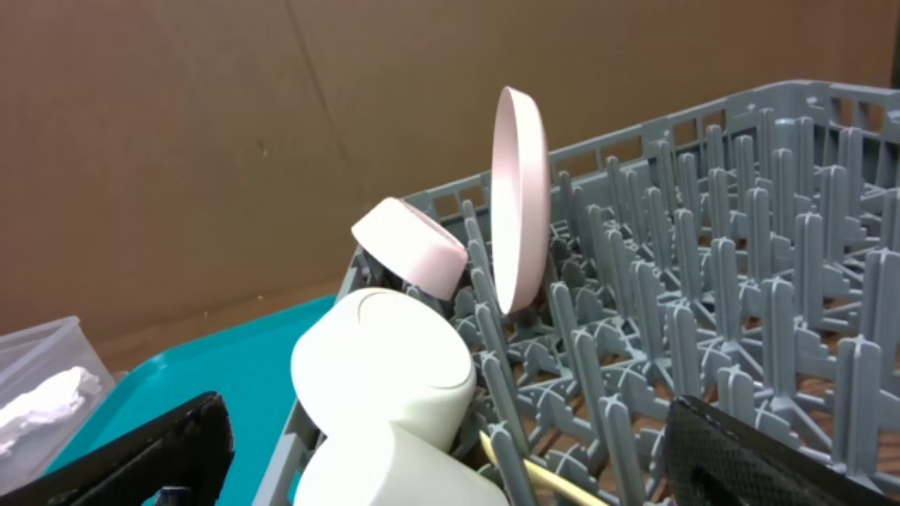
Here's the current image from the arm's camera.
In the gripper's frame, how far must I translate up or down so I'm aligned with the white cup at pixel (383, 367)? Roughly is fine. Down 9 cm
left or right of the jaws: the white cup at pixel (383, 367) Left
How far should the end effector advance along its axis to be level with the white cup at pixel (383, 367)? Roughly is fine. Approx. 13 cm
